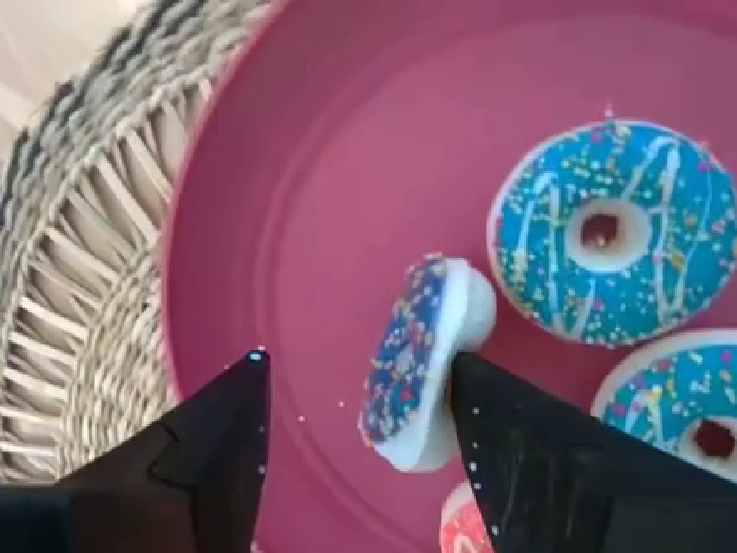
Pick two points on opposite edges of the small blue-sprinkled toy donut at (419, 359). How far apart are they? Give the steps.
Real size ≈ 4.5 cm
Opposite edges: (398, 468), (457, 258)
Apparent size = sqrt((457 - 398)^2 + (468 - 258)^2) = 218 px
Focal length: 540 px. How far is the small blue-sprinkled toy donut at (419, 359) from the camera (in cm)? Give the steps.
Distance from the camera = focal length * real size / apparent size = 540 * 4.5 / 218 = 11.1 cm
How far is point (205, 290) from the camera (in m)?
0.157
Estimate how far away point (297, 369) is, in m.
0.162
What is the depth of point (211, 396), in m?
0.085
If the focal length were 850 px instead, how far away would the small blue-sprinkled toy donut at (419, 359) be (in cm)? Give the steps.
Distance from the camera = focal length * real size / apparent size = 850 * 4.5 / 218 = 17.5 cm
